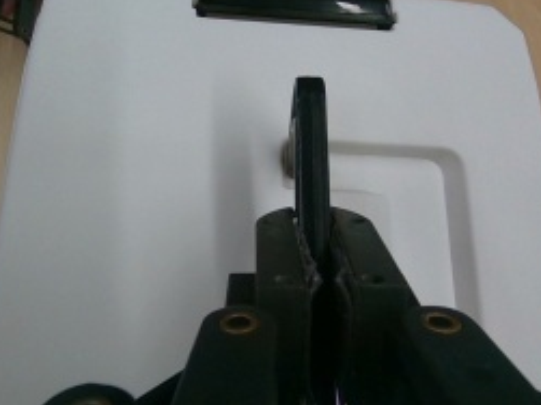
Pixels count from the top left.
camera-nearest of the point at (67, 304) and the point at (315, 162):
the point at (315, 162)
camera-to-point at (313, 115) distance:
114 millimetres
line length the point at (108, 347) to the point at (315, 162):
79 millimetres
the point at (223, 388) vs the point at (108, 347) nearer:
the point at (223, 388)
